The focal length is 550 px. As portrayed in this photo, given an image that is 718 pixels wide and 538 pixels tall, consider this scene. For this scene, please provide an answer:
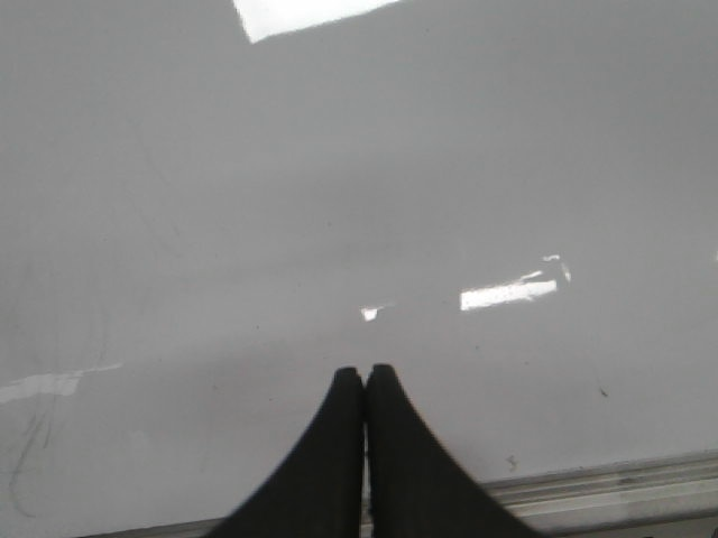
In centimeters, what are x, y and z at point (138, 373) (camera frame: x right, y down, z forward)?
(-8.6, 4.5, 21.2)

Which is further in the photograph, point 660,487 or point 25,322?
point 25,322

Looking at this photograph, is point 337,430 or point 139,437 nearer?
point 337,430

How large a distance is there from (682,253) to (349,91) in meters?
0.13

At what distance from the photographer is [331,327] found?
20.5cm

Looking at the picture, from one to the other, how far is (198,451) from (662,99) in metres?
0.21

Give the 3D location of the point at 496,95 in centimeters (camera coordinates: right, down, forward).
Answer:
(4.8, -5.8, 19.9)

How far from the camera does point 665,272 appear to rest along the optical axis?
0.635ft

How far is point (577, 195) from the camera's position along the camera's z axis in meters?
0.20

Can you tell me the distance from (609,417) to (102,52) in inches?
9.10

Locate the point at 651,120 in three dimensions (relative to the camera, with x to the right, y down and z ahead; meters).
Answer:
(0.100, -0.048, 0.193)

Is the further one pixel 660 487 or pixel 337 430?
pixel 660 487

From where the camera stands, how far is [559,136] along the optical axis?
197 mm

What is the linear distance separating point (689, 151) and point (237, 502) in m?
0.21

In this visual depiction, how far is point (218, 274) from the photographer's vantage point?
0.21 meters

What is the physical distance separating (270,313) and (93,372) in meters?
0.07

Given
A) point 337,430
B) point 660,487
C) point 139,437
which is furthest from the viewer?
point 139,437

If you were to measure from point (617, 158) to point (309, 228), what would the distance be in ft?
0.37

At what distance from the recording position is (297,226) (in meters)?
0.21

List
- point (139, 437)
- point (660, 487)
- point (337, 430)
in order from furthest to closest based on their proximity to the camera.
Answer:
point (139, 437) > point (660, 487) > point (337, 430)

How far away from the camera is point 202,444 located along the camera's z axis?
21.0 cm

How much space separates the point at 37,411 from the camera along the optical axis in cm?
21.5

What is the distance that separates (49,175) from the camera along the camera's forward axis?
0.704 ft
